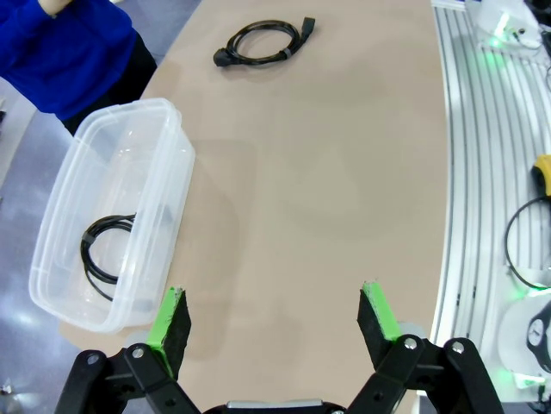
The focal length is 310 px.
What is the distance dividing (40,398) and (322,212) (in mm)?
2260

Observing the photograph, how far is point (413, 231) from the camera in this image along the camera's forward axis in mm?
378

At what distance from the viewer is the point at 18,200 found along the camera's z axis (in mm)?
2082

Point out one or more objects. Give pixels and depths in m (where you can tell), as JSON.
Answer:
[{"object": "binned cable", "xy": [108, 255]}, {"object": "bin", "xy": [128, 109], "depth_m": 0.434}]

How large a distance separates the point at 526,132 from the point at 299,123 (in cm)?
52.8

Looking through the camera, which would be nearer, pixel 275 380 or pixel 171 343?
pixel 171 343

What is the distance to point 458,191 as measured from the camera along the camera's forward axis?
0.52 metres

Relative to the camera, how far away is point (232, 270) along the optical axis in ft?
1.38

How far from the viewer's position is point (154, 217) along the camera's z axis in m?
0.38

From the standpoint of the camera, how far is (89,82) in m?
0.67

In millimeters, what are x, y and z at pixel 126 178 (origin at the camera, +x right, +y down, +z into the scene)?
(-265, -60, 513)

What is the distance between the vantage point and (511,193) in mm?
488

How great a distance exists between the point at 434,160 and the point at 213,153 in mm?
344

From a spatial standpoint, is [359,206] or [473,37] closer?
[359,206]

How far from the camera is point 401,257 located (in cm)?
37.1

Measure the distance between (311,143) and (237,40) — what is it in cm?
31.0

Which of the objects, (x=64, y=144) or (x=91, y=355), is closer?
(x=91, y=355)

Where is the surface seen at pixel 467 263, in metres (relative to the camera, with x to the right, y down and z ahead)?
(0.343, 0.090, 0.474)
